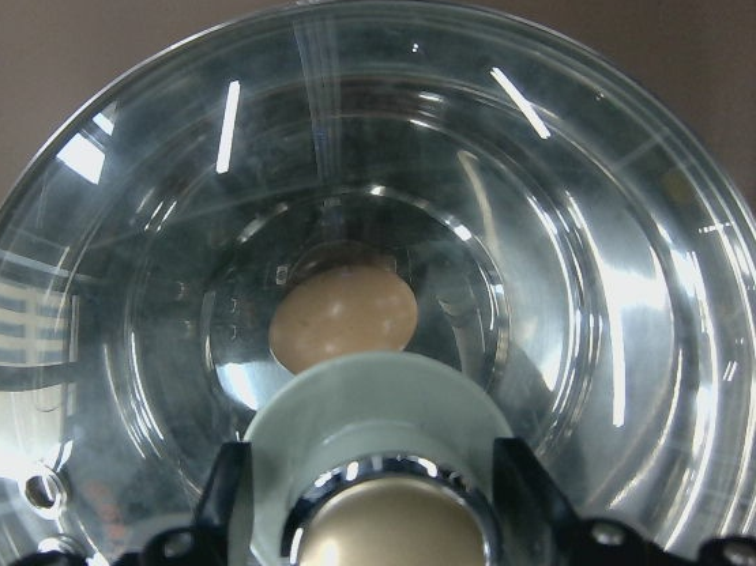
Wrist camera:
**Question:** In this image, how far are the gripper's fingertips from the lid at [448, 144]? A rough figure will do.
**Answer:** 0.13 m

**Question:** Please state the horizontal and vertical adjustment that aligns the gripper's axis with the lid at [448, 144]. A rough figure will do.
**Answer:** right: 0.03 m, then up: 0.09 m

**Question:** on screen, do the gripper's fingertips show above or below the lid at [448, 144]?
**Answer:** below

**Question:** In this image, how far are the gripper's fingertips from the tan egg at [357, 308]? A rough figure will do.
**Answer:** 0.09 m

